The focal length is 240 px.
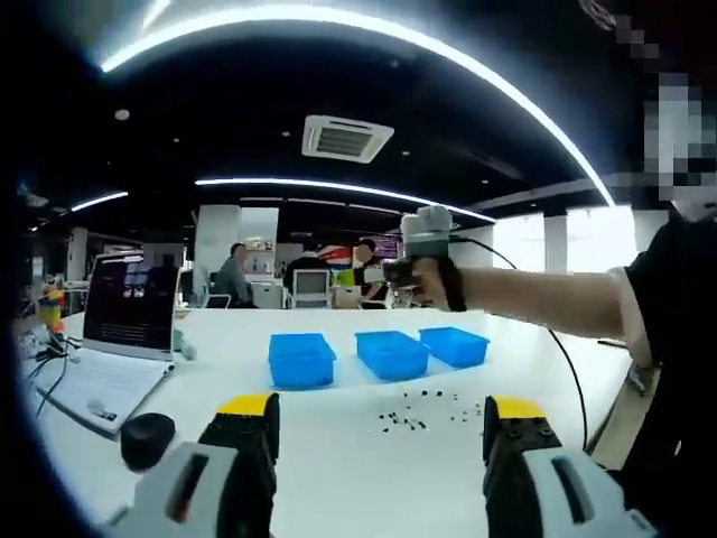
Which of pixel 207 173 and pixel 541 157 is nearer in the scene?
pixel 541 157

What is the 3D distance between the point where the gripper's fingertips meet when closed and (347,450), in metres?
0.170

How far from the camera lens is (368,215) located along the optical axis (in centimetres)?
503.3

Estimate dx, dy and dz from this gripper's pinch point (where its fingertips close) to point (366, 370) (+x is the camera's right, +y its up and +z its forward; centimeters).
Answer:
(-1.5, -11.4, 35.0)

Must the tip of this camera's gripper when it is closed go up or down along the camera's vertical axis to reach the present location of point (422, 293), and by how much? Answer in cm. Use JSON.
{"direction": "up", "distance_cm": 4.8}

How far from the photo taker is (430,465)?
20.0cm

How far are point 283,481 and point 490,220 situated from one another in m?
5.581

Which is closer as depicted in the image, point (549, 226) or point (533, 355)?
point (533, 355)

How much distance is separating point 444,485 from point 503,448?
171 mm

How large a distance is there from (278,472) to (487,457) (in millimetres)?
206

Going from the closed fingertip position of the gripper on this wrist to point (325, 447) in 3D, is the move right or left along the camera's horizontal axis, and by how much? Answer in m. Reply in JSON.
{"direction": "left", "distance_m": 0.055}

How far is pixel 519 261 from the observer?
4.382m

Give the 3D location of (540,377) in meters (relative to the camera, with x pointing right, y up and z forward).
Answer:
(0.361, -0.187, 0.399)

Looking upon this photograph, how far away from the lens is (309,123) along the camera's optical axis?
186.9 centimetres

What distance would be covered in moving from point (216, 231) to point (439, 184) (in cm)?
417.7

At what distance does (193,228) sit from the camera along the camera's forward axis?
3.511 meters

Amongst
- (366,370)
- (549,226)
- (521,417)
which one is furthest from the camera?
(549,226)

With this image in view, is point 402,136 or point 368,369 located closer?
point 368,369

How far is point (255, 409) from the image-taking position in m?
0.086

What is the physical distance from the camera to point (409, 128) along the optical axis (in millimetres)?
2158

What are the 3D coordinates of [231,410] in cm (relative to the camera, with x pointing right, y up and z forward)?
(-6.3, -5.2, 8.0)

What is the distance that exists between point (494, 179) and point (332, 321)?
3.698 meters

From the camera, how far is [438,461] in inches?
8.13

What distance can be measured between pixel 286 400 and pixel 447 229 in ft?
1.150

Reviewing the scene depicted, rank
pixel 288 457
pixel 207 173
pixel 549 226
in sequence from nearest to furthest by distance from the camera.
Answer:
1. pixel 288 457
2. pixel 207 173
3. pixel 549 226

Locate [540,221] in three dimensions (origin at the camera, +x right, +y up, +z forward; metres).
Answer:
(3.481, 1.474, 3.937)

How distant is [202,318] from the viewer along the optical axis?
0.753 metres
